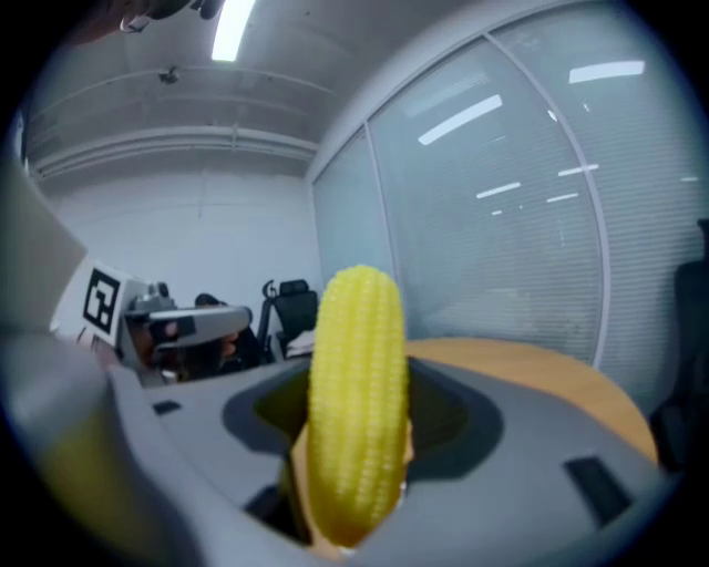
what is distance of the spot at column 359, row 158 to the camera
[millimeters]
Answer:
1246 mm
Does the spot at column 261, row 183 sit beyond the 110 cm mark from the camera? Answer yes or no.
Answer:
yes
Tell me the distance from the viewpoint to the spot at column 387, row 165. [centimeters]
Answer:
102.9 cm
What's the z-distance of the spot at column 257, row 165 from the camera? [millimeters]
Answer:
1789 mm
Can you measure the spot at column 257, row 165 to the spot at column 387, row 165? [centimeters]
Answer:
187.1 cm
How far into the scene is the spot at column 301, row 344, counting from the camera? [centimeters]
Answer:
155.9 cm
